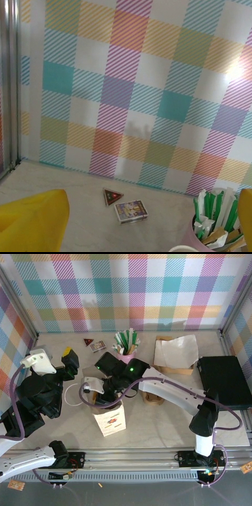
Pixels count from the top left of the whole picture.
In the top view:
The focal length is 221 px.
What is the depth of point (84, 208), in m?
0.615
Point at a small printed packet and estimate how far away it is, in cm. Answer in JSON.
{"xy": [130, 211], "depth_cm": 62.4}
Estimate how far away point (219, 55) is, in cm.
59.3
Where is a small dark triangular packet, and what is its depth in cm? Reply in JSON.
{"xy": [112, 195], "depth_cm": 67.7}
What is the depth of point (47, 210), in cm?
7.6
